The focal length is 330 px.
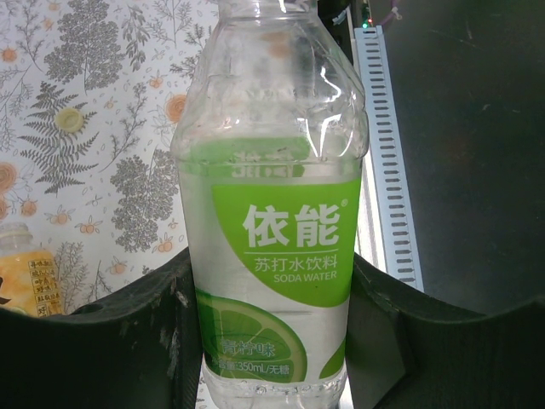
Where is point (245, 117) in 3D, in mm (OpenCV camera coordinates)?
(-6, -22, 83)

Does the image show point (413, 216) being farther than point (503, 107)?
No

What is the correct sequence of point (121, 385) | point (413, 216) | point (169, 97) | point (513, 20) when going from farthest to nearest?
1. point (513, 20)
2. point (169, 97)
3. point (413, 216)
4. point (121, 385)

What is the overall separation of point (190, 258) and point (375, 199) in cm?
33.9

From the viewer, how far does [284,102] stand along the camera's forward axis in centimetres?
8.3

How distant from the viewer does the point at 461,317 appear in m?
0.07

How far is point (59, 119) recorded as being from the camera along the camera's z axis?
426 millimetres

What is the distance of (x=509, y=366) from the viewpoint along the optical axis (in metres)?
0.04

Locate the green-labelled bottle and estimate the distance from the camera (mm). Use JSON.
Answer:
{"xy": [272, 213], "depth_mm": 87}

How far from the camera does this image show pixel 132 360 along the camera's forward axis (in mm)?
65

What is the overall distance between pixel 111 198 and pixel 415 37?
0.46 meters

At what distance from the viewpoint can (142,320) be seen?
70mm

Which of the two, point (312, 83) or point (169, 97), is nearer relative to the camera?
point (312, 83)

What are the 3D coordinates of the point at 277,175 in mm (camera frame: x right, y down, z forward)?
(2, -7, 83)

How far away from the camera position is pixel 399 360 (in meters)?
0.07

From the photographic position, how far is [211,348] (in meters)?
0.11

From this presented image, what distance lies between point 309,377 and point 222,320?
0.119ft

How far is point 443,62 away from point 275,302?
0.49 meters
